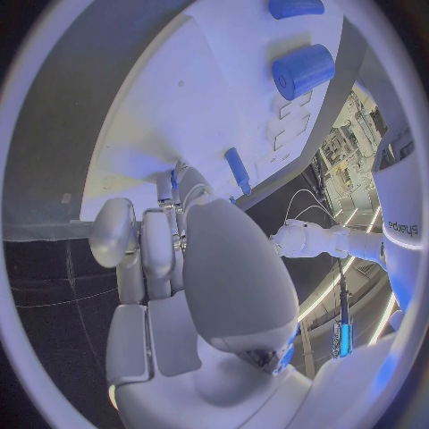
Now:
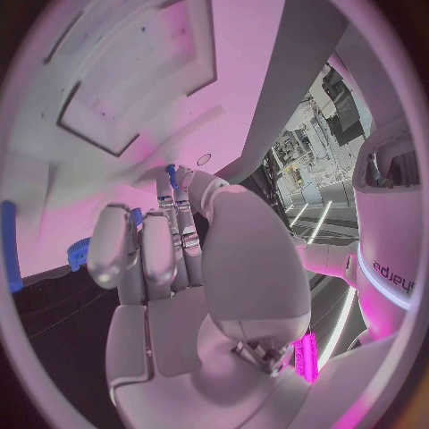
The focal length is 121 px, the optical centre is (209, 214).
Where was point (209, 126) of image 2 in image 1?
[292, 140]
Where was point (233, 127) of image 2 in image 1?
[300, 139]
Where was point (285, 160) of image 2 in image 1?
[333, 159]
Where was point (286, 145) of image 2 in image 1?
[333, 143]
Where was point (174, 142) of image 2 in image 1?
[280, 147]
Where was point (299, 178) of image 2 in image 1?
[348, 179]
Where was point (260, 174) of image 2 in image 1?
[310, 172]
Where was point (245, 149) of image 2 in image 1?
[303, 151]
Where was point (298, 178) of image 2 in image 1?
[347, 179]
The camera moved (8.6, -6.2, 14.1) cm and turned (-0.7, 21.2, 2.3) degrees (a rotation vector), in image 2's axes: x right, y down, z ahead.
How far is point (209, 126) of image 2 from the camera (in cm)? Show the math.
In image 1: (292, 140)
Lens distortion: too large to triangulate
Depth ≈ 11.1 cm
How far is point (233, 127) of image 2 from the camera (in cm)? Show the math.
In image 1: (300, 139)
Lens distortion: too large to triangulate
Depth ≈ 13.8 cm
